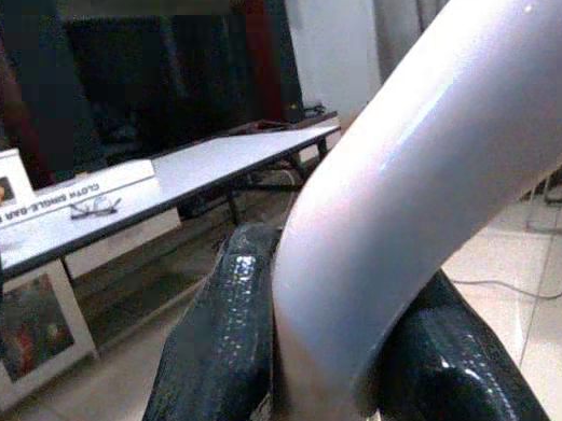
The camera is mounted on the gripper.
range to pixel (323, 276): 2.4 inches
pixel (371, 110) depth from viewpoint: 2.5 inches
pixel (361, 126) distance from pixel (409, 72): 0.4 inches
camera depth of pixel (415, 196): 2.2 inches
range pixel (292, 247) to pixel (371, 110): 0.9 inches
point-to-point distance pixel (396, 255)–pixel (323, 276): 0.4 inches
